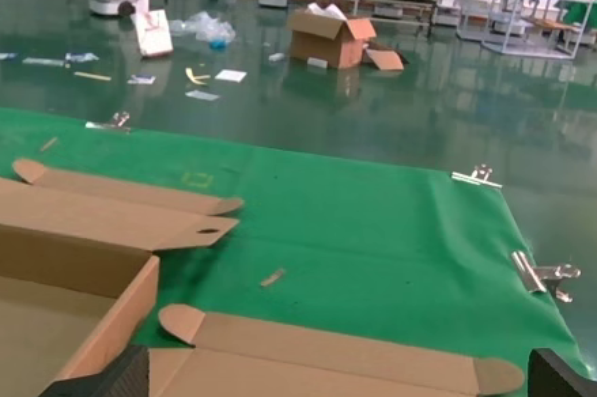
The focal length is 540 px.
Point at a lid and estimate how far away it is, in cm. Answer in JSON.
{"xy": [34, 173], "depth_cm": 69.8}
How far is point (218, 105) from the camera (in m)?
3.356
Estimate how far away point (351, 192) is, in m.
0.754
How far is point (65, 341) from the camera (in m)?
0.435
